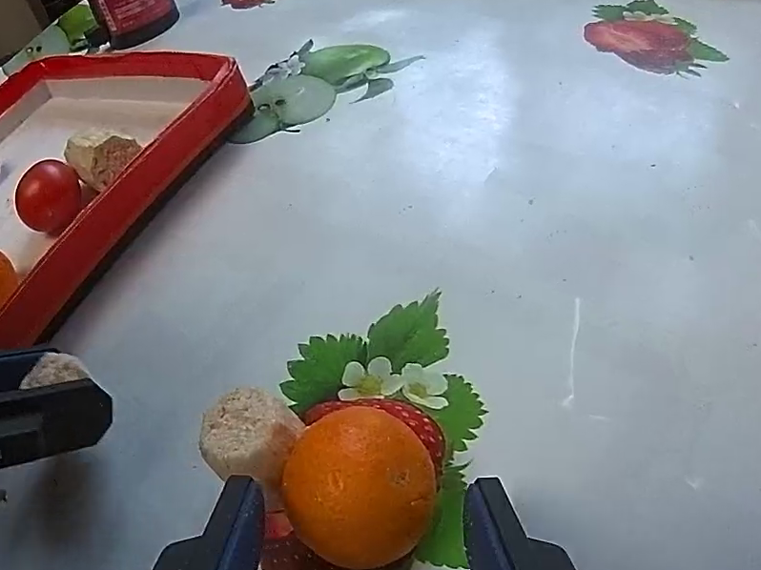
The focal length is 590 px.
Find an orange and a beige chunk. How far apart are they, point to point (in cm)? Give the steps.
Orange: at (358, 478), depth ≈ 11.8 cm
Beige chunk: at (247, 435), depth ≈ 13.0 cm
Gap in the image plane ≈ 2.6 cm
Depth gap = 13.0 - 11.8 = 1.2 cm
Distance = sqrt(gap in the image plane^2 + depth gap^2) = sqrt(2.6^2 + 1.2^2) = 2.9 cm
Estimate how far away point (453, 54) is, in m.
0.26
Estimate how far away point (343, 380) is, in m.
0.17
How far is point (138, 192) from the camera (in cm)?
20.9
